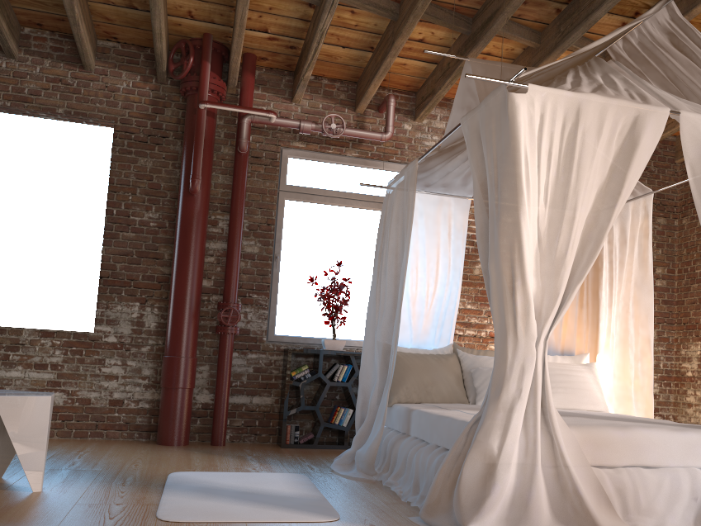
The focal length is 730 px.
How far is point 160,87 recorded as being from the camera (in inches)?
260

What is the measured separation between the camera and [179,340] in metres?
6.06

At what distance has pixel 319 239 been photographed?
6.82 meters

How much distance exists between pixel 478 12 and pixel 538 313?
306 centimetres

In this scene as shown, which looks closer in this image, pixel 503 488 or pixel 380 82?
pixel 503 488

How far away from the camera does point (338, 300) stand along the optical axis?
21.4 ft

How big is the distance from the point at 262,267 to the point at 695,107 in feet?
12.9

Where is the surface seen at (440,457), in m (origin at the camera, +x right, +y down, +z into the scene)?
(0.48, 1.02, 3.75)

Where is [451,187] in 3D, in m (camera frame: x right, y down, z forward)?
(0.77, -0.58, 5.59)

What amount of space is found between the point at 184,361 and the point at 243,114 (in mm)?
2168

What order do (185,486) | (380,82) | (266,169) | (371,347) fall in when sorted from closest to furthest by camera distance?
(185,486) → (371,347) → (380,82) → (266,169)

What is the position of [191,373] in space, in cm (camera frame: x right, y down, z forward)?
(-130, 91, 608)

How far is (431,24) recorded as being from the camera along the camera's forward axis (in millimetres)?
5824

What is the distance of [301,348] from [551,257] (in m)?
3.28

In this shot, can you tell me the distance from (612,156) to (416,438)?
2.03m

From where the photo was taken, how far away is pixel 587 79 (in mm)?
3971

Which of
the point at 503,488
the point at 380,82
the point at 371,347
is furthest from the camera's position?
the point at 380,82

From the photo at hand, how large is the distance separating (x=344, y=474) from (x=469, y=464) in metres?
1.73

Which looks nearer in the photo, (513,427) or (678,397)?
(513,427)

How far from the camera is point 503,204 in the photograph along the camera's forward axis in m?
3.39

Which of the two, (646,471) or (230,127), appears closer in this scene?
(646,471)

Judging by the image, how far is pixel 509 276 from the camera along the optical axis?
10.9 feet

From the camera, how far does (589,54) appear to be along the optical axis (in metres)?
3.91
